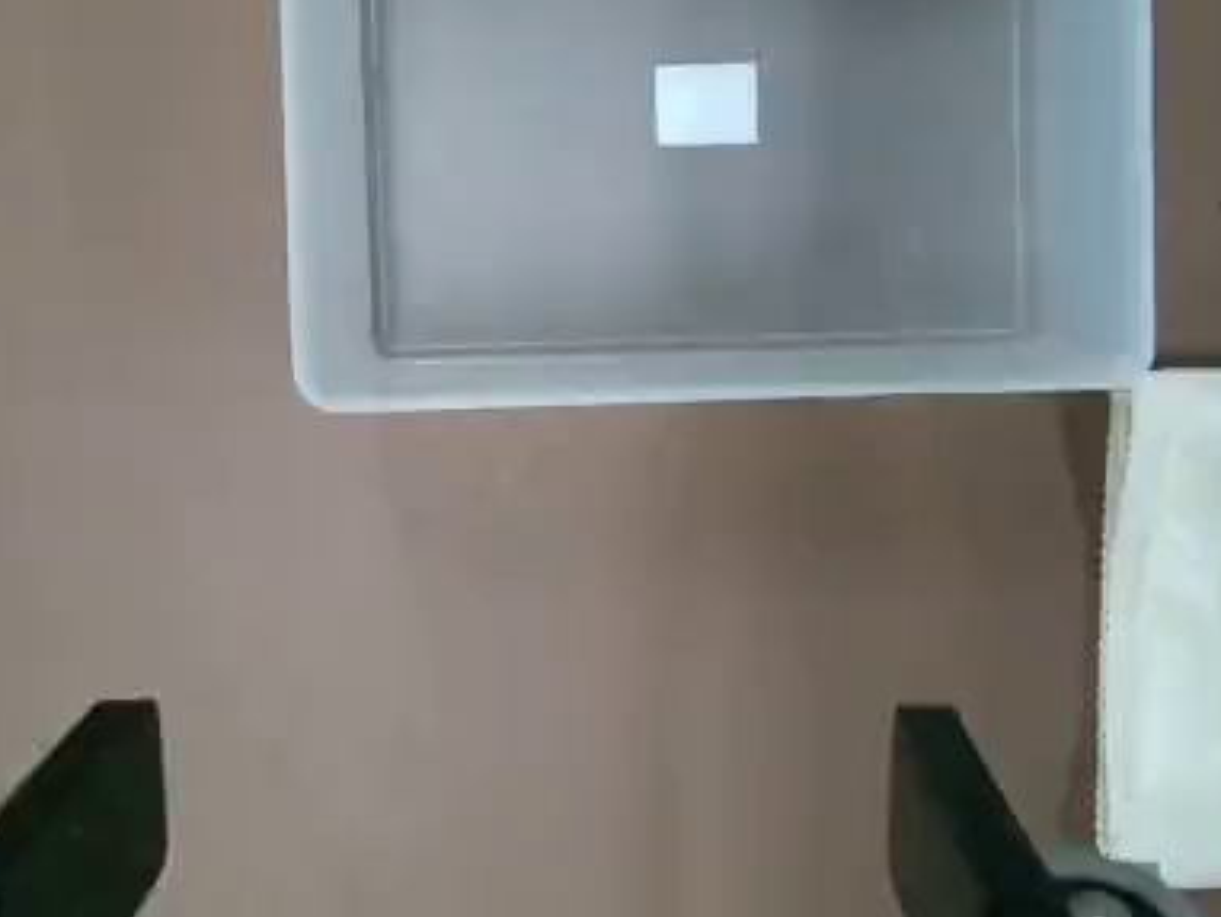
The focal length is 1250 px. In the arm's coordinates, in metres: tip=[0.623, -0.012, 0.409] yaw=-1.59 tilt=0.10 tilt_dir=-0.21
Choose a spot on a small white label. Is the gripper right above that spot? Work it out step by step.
Small white label: at (704, 103)
Going straight down, the gripper lands at: (580, 410)
Error right in the picture: about 0.057 m
Error up in the picture: about 0.139 m
Picture right, in the arm's axes = (cos(yaw), sin(yaw)) = (cos(-1.59), sin(-1.59)) = (-0.019, -1.000)
Picture up, in the arm's axes = (-sin(yaw), cos(yaw)) = (1.000, -0.019)
Move = error right * picture right + error up * picture up = 0.057 * (-0.019, -1.000) + 0.139 * (1.000, -0.019) = (0.138, -0.060) m
Target = tip + move = (0.623, -0.012) + (0.138, -0.060) = (0.761, -0.072) m
Distance to move = sqrt(0.138^2 + (-0.060)^2) = 0.150 m
Lined up (within 0.02 m)? 0.150 >= 0.02, so no
